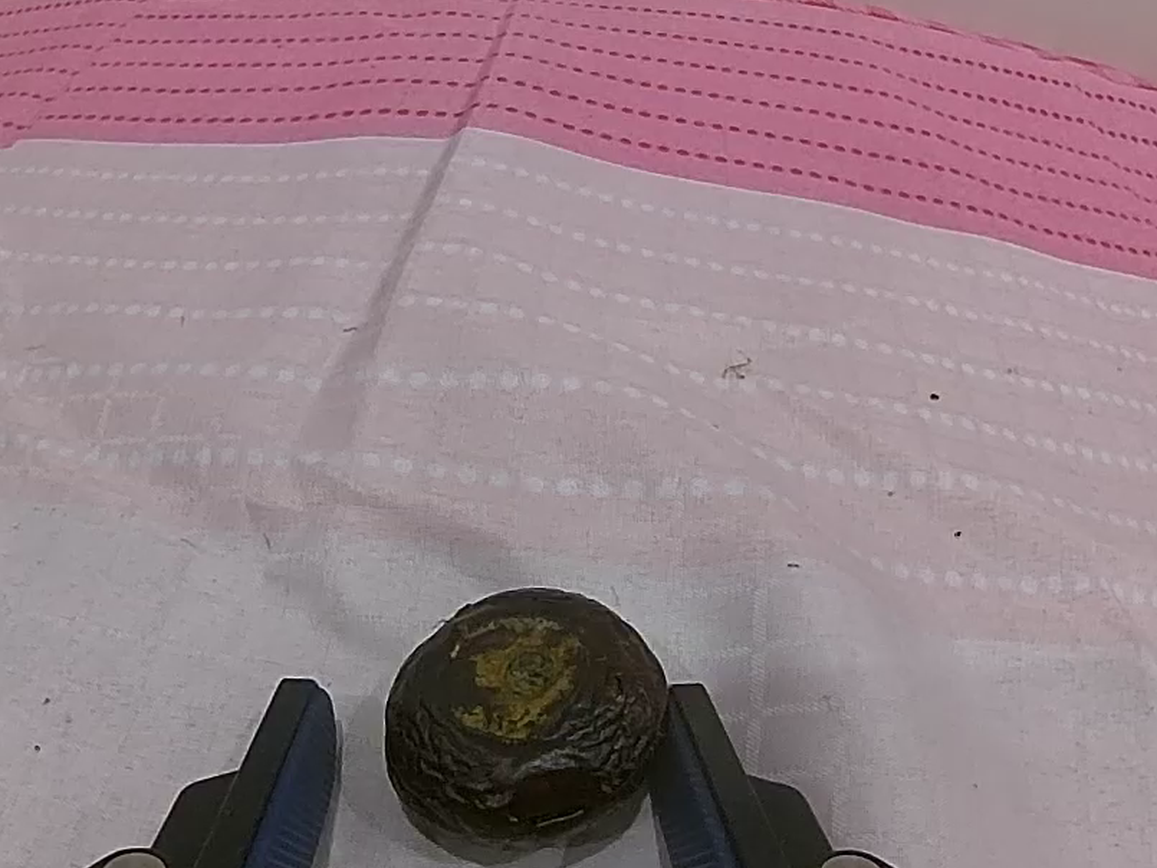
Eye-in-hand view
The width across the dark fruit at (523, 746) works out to 4 cm.
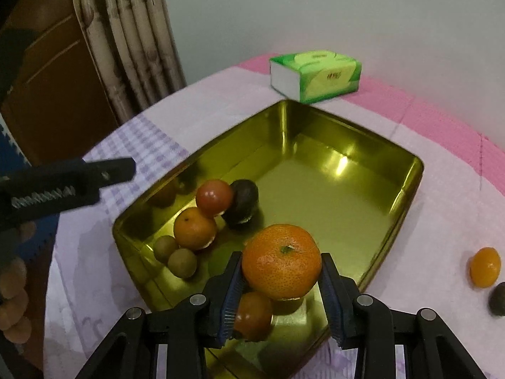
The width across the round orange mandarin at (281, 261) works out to 4 cm.
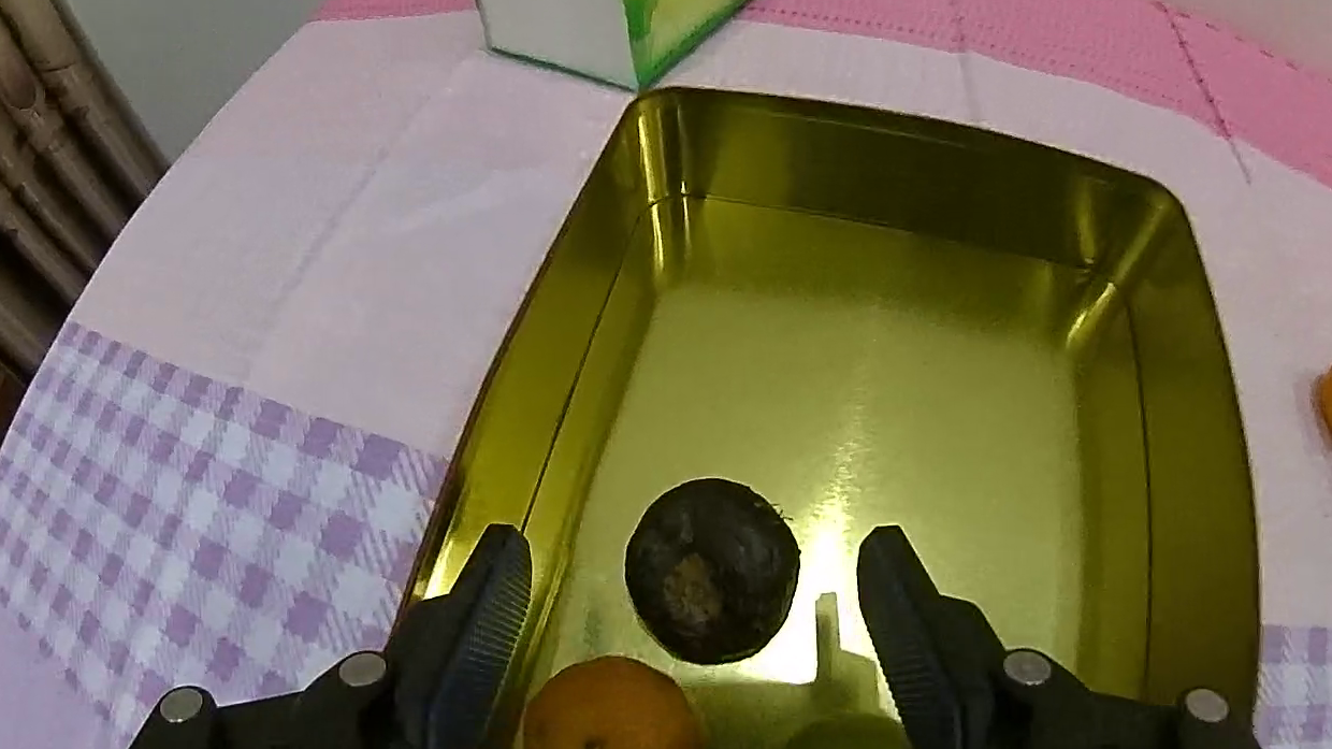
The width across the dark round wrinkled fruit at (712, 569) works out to 4 cm.
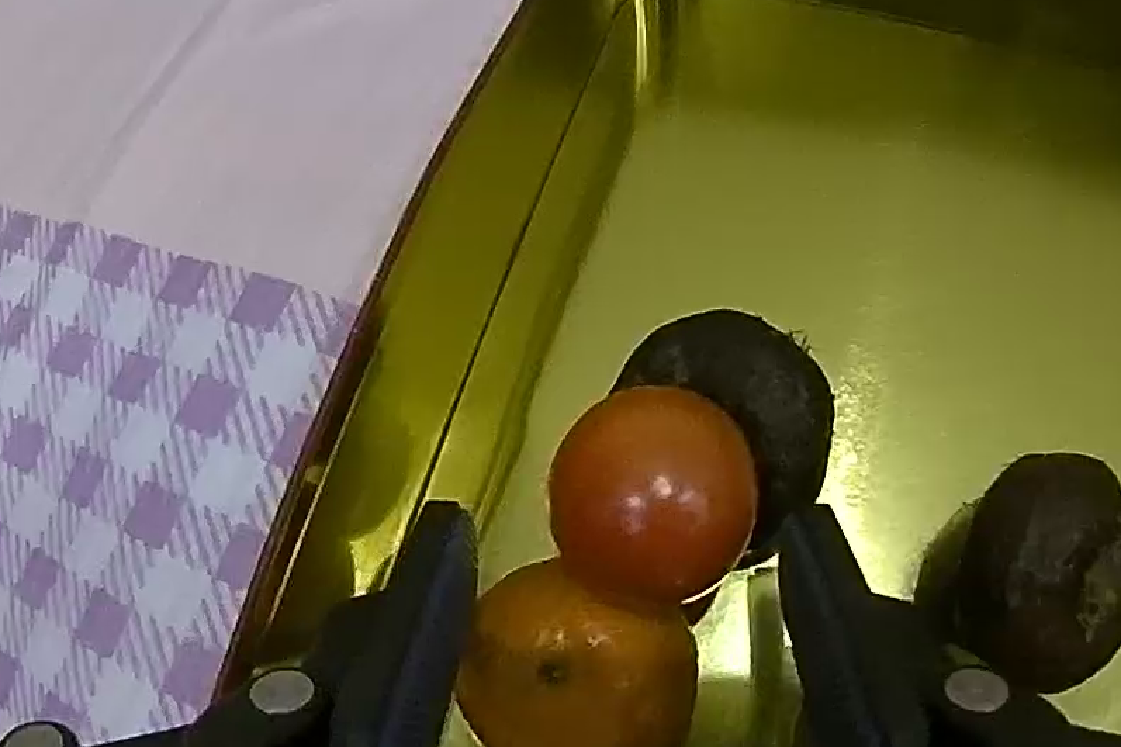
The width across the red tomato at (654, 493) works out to 3 cm.
